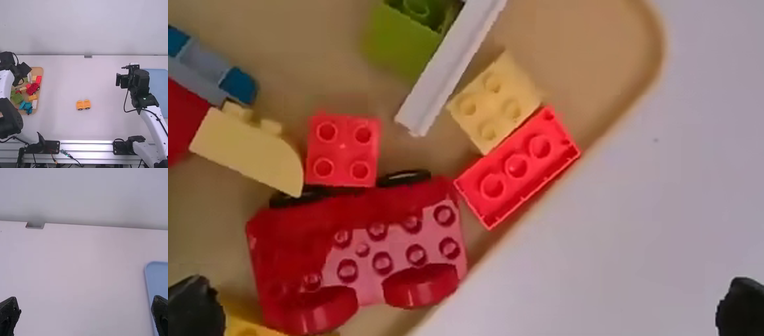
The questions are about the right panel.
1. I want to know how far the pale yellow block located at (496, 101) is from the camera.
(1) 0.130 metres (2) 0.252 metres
(2)
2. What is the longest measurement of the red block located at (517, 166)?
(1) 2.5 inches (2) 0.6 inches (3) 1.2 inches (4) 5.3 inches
(1)
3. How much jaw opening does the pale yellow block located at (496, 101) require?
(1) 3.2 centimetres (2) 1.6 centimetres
(1)
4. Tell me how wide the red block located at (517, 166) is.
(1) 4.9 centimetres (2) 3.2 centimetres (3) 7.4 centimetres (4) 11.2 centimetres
(2)
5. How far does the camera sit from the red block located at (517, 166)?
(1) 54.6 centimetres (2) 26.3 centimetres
(2)
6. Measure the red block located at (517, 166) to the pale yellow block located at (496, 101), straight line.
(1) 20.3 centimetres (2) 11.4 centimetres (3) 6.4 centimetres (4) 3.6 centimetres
(4)
